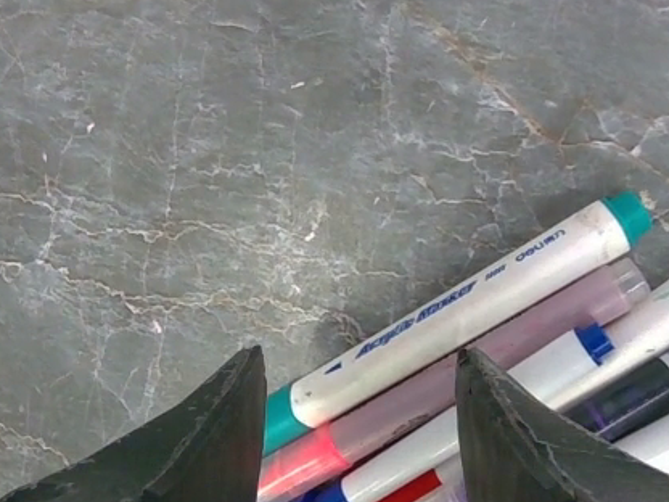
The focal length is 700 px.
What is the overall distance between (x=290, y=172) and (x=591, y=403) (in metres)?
0.089

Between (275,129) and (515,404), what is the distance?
0.097 m

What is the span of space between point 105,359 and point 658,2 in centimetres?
16.3

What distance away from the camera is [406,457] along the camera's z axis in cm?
16.0

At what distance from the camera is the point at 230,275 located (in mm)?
180

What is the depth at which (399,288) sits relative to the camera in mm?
170

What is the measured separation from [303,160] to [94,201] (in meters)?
0.058

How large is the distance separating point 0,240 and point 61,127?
0.119ft

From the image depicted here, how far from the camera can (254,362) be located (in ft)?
0.434

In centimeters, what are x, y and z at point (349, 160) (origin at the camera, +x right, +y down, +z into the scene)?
(0.4, -2.2, 17.1)

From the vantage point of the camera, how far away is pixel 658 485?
0.243 ft

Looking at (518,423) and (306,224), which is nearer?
(518,423)

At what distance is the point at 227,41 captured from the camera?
17.7 centimetres

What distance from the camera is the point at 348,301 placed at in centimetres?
17.3

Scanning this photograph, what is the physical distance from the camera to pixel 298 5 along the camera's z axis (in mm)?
172

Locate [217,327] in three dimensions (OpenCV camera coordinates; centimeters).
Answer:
(-3.0, 2.0, 18.2)

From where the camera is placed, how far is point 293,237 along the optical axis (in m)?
0.175

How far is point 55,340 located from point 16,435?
0.031 metres

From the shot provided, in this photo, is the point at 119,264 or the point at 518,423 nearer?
the point at 518,423

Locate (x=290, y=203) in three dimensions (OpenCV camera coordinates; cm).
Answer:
(-1.1, -1.2, 17.5)

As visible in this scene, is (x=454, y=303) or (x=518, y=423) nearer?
(x=518, y=423)

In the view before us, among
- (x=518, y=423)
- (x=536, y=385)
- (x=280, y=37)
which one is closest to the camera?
(x=518, y=423)

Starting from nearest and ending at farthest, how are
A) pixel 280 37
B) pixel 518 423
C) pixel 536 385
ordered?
pixel 518 423, pixel 536 385, pixel 280 37
